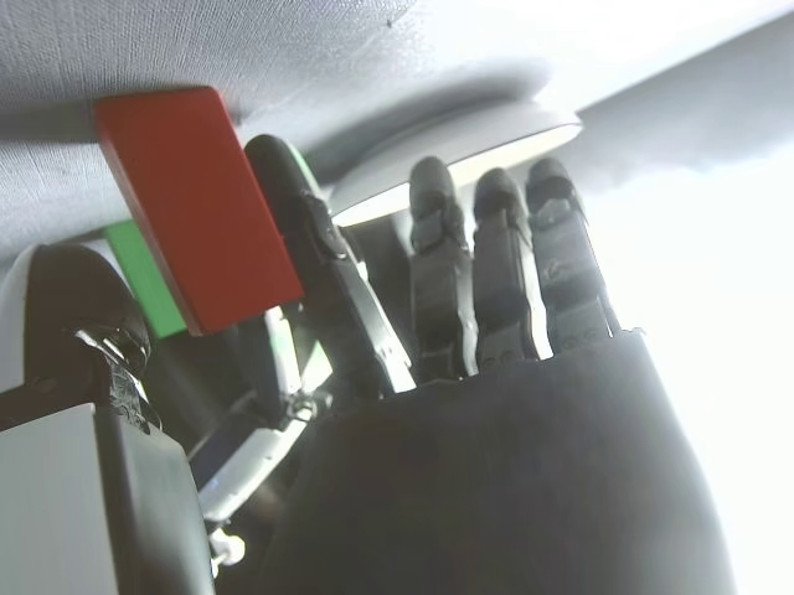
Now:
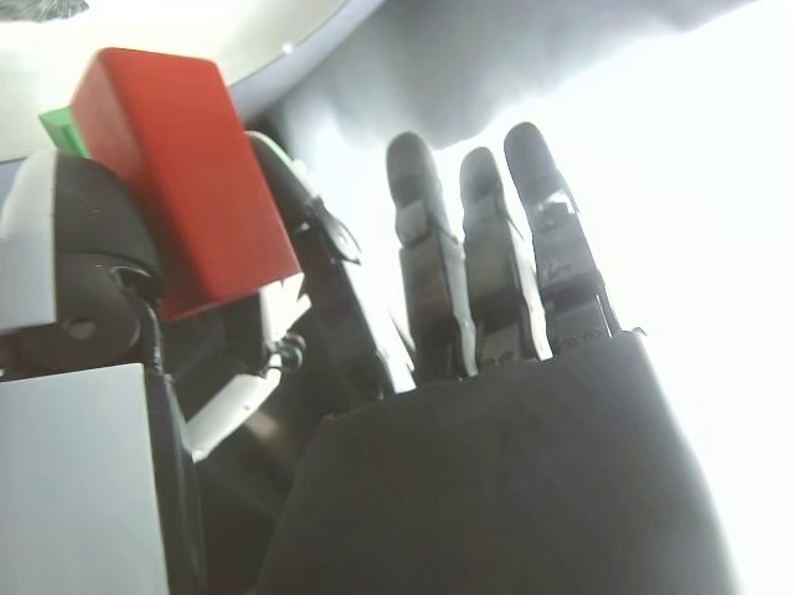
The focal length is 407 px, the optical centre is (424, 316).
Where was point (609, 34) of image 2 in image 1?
[685, 165]
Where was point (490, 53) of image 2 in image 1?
[595, 169]
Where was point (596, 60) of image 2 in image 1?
[673, 180]
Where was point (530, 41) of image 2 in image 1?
[626, 164]
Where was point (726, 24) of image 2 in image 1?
[767, 166]
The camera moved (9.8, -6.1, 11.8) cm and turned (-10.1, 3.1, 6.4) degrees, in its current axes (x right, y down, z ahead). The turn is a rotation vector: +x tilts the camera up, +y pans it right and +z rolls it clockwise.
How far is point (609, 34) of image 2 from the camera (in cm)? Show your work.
In image 1: (685, 165)
Lens distortion: small
With the camera's turn undone = (685, 165) rotated by (10.1, -3.1, -6.4) degrees = (654, 54)
Parallax in x = 654 - 609 = 45 px
Pixels from centre = 654 - 424 = 230 px
Depth = (focal length * move right - pixels from centre * move ahead) / parallax = (407 * 9.8 - 230 * 11.8) / 45 = (3988.6 - 2714) / 45 = 1274.6 / 45 = 28.3 cm
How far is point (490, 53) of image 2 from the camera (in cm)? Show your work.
In image 1: (595, 169)
Lens distortion: small
With the camera's turn undone = (595, 169) rotated by (10.1, -3.1, -6.4) degrees = (561, 67)
Parallax in x = 561 - 490 = 71 px
Pixels from centre = 561 - 424 = 137 px
Depth = (focal length * move right - pixels from centre * move ahead) / parallax = (407 * 9.8 - 137 * 11.8) / 71 = (3988.6 - 1616.6) / 71 = 2372 / 71 = 33.4 cm
